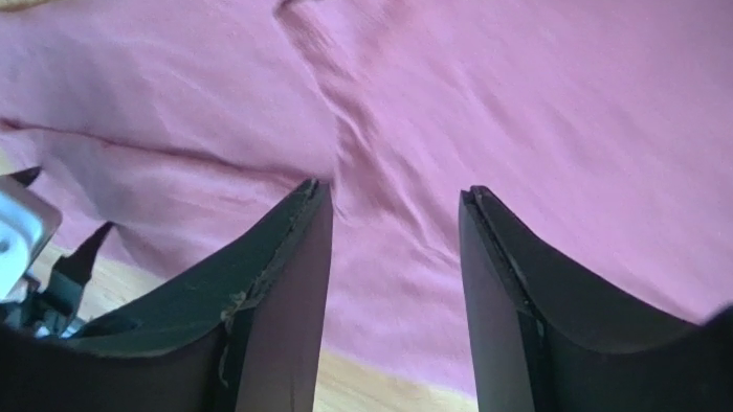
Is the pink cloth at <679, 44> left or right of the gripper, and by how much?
right: 3.1 inches

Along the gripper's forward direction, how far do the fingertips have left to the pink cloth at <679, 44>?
approx. 1.9 inches

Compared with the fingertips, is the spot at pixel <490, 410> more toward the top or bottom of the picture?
bottom

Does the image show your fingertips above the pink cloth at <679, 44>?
no

